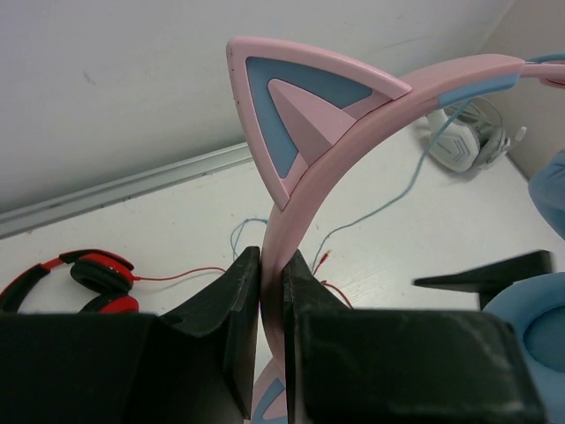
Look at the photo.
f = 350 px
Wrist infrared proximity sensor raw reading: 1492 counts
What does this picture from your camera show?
A dark gripper is holding a pink and blue headband with a cat ear above a white surface, with red and black headphones lying nearby.
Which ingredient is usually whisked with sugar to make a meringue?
Egg whites
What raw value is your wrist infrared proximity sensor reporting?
It is reporting 1492 counts.
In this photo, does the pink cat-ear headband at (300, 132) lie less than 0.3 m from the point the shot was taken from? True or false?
True.
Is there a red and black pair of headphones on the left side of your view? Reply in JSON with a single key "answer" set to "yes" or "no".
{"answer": "yes"}
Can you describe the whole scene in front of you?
My dark gripper fingers are around a pink headband with a pink and blue cat ear, which takes up much of the view. Below it is a plain white surface with red and black headphones on the left and thin blue and red cables in the middle. A white object with a coiled cable sits near the upper right, and a pale wall runs along the back.
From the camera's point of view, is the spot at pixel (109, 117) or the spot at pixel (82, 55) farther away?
The spot at pixel (109, 117).
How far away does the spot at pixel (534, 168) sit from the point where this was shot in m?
~0.861 m.
